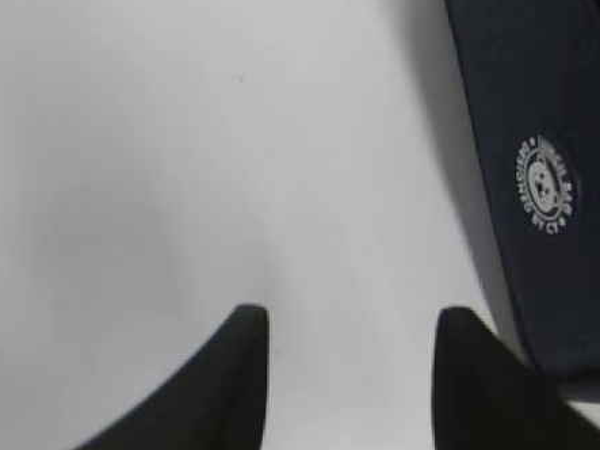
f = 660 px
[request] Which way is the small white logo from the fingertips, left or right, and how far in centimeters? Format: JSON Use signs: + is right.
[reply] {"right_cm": 7.0}
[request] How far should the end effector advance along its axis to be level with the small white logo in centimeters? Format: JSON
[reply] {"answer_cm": 11.9}
